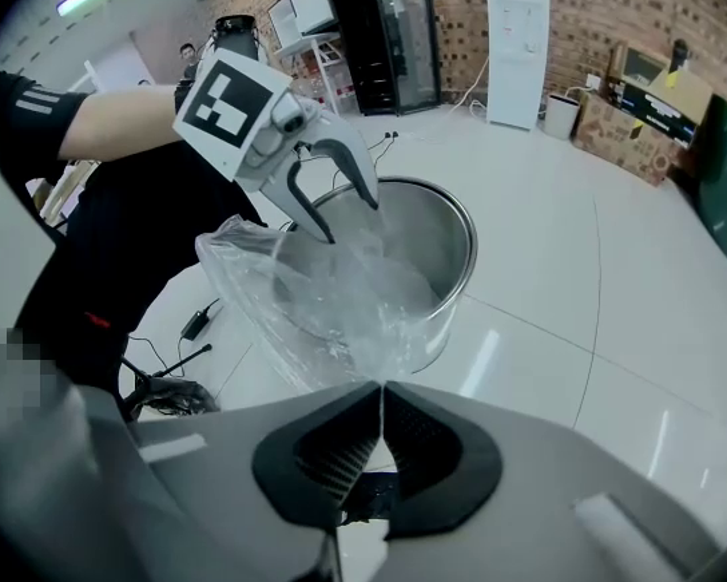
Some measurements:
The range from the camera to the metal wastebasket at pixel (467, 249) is 19.1 cm.
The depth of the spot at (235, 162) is 13.1 cm.
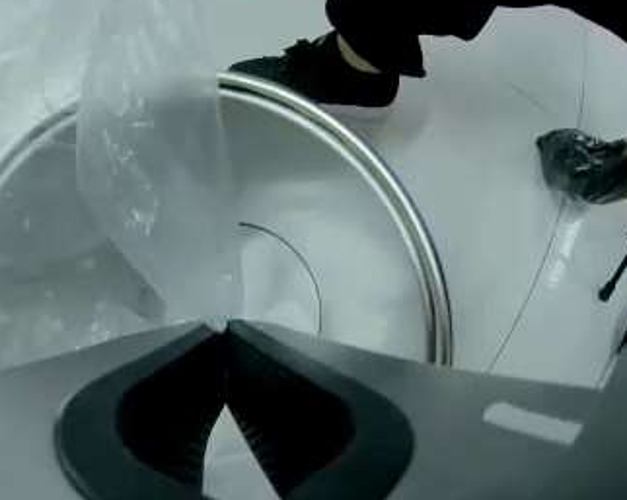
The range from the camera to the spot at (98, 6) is 46.6 cm.
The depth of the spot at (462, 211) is 46.9 cm.
